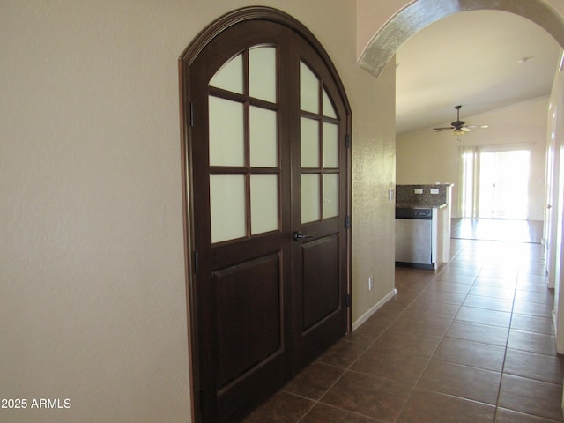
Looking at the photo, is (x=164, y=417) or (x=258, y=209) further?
(x=258, y=209)

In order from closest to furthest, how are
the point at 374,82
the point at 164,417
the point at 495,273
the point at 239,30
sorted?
the point at 164,417, the point at 239,30, the point at 374,82, the point at 495,273

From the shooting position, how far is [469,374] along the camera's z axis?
8.16 ft

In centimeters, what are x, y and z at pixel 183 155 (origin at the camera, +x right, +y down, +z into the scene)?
(-41, -24, 162)

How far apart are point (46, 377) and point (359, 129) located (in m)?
2.75

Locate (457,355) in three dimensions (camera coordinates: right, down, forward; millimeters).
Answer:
(1266, 1037, 2762)

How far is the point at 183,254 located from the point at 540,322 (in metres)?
3.24

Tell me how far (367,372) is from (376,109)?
7.32ft

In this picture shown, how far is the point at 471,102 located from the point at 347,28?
7691 millimetres

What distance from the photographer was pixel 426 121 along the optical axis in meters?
10.8

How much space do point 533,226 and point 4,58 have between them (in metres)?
11.1

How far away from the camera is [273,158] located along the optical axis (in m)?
2.22

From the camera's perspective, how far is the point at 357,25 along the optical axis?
121 inches

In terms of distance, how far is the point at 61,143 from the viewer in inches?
47.1

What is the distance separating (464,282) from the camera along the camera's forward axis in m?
4.66

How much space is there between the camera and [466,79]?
6.98 m

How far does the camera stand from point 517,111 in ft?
35.3

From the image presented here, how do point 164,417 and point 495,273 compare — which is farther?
point 495,273

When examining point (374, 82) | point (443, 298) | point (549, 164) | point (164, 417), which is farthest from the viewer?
point (549, 164)

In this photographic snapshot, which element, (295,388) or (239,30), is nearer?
(239,30)

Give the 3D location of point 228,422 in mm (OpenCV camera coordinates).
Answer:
(-271, 1074, 1952)

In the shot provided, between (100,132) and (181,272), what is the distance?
658 millimetres

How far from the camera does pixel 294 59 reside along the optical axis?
2340 millimetres
